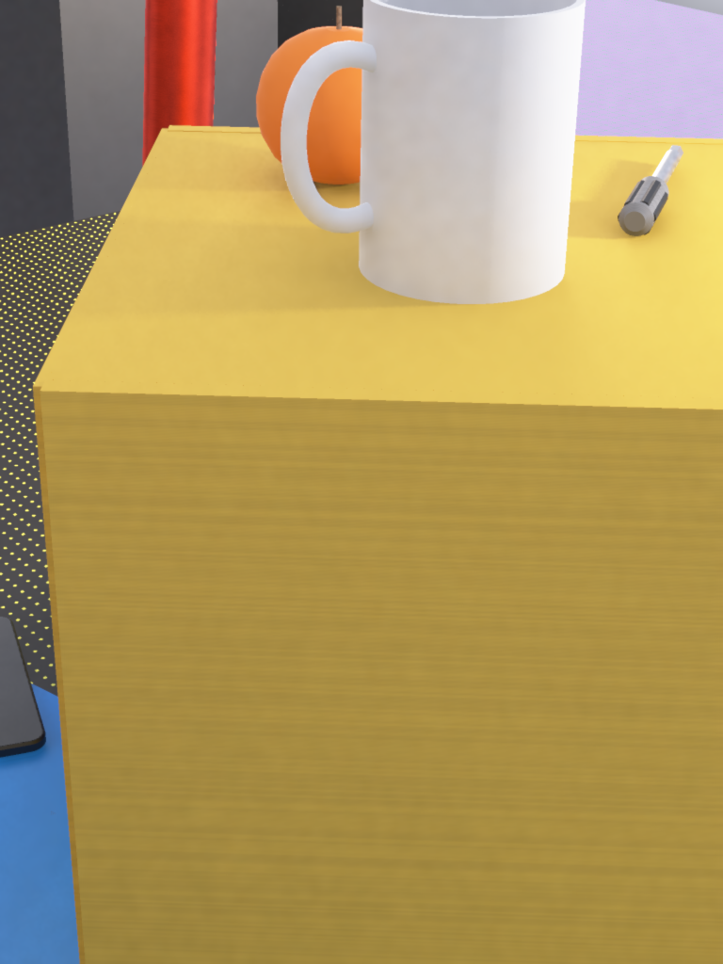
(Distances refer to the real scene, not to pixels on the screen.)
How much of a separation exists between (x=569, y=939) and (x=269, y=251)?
1.025 ft

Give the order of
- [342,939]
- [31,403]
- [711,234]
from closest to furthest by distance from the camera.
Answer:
[342,939] → [711,234] → [31,403]

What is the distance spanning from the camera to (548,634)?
61.5 cm

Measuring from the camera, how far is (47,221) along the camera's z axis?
226.5 cm

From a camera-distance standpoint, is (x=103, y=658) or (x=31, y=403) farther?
(x=31, y=403)

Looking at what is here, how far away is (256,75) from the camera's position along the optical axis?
231.1 cm

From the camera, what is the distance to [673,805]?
2.133 ft

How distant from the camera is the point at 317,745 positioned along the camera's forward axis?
642 mm

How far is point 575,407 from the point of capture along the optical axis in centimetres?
57.3

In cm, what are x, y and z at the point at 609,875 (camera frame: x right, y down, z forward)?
(9.9, 15.8, 66.7)

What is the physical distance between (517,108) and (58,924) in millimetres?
515

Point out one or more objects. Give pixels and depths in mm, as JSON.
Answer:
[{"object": "screwdriver", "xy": [649, 197], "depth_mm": 732}]

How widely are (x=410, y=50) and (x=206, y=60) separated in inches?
23.16

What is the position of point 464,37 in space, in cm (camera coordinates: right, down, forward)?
(3.8, -16.3, 60.9)

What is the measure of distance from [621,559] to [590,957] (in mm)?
190

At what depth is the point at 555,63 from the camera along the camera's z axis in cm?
62.6

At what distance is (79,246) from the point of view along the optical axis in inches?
73.07

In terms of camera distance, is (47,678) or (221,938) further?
(47,678)
